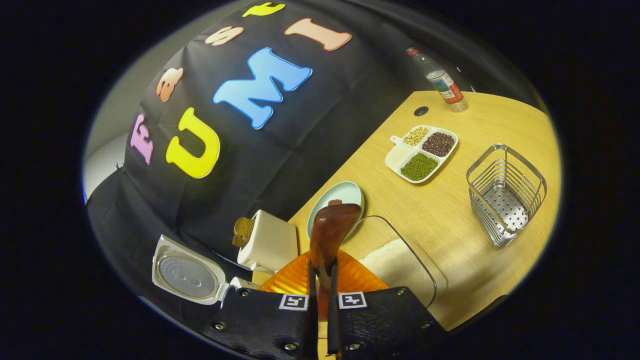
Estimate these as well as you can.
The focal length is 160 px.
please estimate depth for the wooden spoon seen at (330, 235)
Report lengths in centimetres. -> Roughly 9.1 centimetres.
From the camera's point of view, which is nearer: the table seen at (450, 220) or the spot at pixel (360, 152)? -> The table seen at (450, 220) is nearer the lens.
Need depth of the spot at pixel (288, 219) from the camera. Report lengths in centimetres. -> It's roughly 78.7 centimetres from the lens.
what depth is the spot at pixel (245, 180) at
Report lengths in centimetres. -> That's 67.2 centimetres.
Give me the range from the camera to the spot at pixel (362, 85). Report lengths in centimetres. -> Close to 51.2 centimetres.
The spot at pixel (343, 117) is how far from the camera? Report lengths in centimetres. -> 58.1 centimetres from the camera.
